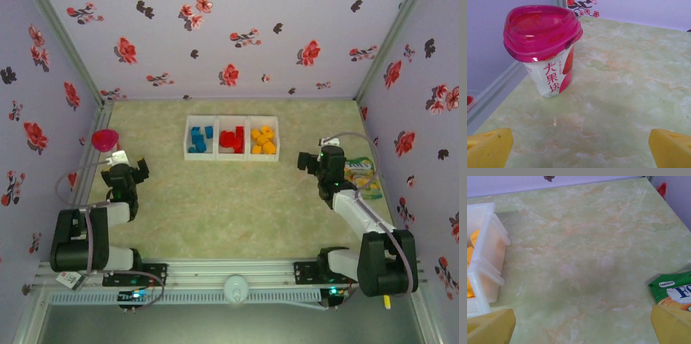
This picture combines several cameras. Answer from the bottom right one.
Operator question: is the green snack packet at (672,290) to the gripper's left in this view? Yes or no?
No
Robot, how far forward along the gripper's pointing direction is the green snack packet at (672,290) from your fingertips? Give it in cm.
10.3 cm
